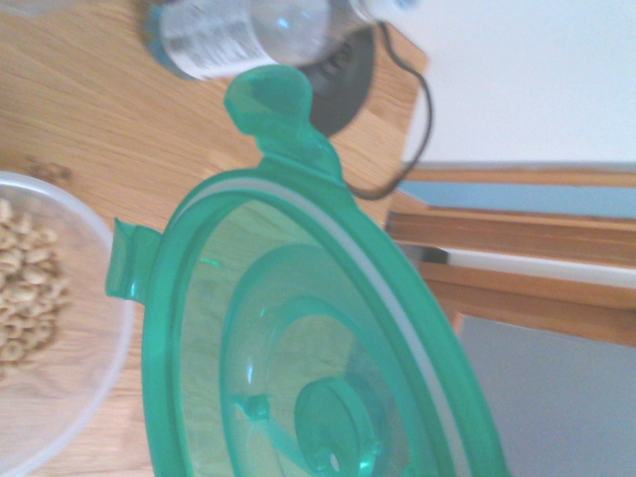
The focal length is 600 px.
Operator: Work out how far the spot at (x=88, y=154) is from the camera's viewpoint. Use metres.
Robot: 0.396 metres
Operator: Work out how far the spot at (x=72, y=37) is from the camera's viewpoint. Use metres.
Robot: 0.371 metres
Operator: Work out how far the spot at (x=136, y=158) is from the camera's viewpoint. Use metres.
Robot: 0.417 metres
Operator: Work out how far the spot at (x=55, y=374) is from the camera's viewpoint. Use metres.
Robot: 0.374 metres
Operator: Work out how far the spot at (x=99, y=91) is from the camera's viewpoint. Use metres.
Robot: 0.394 metres
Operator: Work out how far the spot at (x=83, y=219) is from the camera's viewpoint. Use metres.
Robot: 0.359 metres
